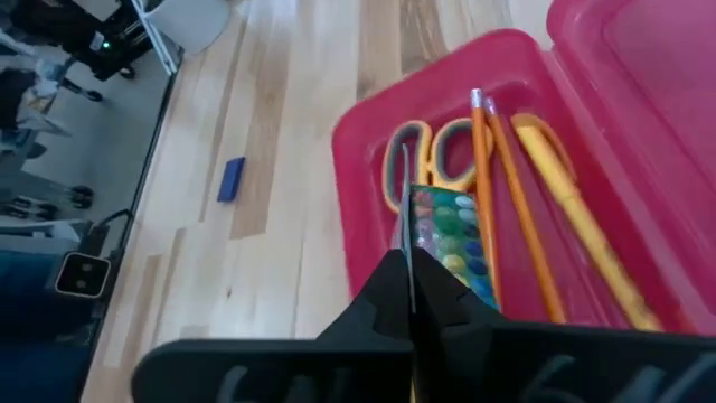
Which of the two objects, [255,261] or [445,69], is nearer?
[445,69]

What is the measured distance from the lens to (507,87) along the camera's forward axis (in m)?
0.238

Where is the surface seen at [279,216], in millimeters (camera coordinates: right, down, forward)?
(-68, 12, 315)

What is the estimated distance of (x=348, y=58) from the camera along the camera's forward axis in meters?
0.352

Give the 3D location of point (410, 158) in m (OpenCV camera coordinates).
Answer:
(0.038, -0.032, 0.260)

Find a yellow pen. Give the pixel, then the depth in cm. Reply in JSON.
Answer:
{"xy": [571, 213], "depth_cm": 18.6}

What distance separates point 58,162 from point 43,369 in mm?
3334

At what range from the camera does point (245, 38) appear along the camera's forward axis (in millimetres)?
481

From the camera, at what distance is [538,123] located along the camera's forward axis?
21.4 centimetres

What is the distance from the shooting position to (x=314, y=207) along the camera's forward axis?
0.298 meters

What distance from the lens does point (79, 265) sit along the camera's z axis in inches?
15.22

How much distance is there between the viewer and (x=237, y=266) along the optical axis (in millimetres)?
317

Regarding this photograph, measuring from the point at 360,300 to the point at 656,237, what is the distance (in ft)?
0.497

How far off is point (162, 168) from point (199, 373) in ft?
1.582

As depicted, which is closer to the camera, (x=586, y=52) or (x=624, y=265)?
(x=624, y=265)

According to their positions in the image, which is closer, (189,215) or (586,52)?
(586,52)

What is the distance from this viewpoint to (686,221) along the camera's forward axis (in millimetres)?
150

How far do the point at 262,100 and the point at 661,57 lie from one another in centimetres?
34.3
